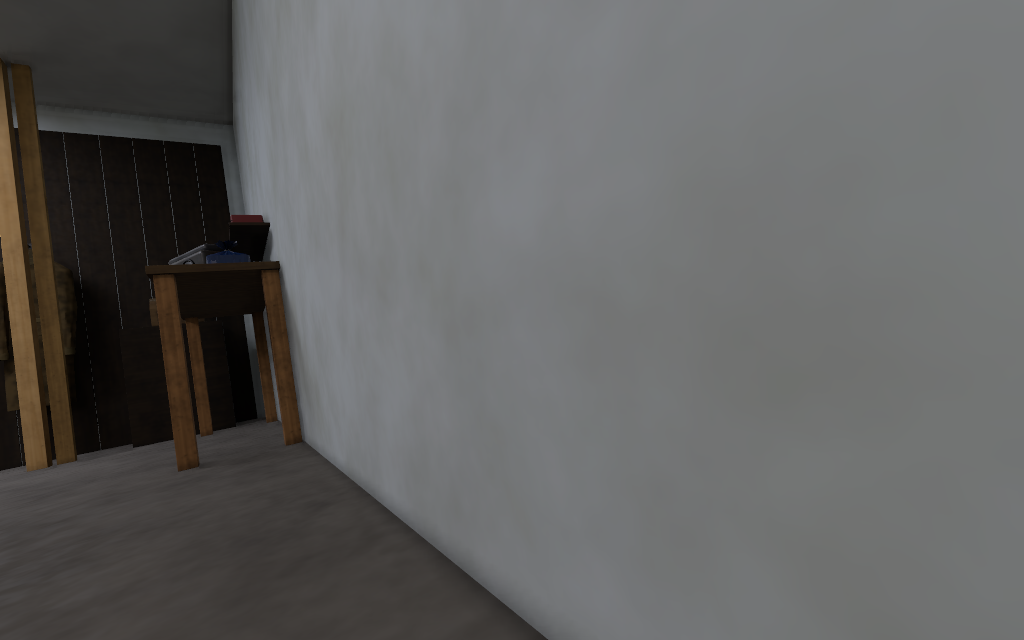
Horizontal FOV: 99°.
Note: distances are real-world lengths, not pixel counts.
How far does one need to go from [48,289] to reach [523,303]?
3812 mm

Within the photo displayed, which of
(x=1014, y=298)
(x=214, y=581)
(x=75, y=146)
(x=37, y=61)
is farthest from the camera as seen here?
(x=75, y=146)

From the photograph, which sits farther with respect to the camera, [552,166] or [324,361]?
[324,361]

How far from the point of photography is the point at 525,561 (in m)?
0.484

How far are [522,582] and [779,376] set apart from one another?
1.286 ft

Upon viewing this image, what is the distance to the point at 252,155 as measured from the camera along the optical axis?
2.679 metres

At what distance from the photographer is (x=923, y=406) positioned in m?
0.188

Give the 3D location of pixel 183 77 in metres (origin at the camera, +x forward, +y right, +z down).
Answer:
(3.240, -2.412, -1.781)

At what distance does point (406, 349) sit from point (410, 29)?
459 mm

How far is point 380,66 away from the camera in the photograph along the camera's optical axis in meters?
0.686

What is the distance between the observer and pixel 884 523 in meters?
0.205

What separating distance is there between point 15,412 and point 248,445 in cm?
219.5

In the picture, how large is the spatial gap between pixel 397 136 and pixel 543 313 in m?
0.420

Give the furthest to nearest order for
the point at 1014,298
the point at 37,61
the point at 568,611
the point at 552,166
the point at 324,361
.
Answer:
1. the point at 37,61
2. the point at 324,361
3. the point at 568,611
4. the point at 552,166
5. the point at 1014,298

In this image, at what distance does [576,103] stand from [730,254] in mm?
174

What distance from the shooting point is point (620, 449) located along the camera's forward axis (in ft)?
1.124

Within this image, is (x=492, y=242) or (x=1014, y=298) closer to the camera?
(x=1014, y=298)

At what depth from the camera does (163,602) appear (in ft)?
2.252

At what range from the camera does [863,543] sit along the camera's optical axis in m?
0.213

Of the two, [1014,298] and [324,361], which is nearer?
[1014,298]

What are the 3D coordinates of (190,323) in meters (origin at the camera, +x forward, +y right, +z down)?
(3.062, -2.231, 0.024)

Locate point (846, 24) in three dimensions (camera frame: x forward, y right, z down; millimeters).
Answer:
(196, 148, -131)

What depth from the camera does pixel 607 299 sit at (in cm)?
33.6
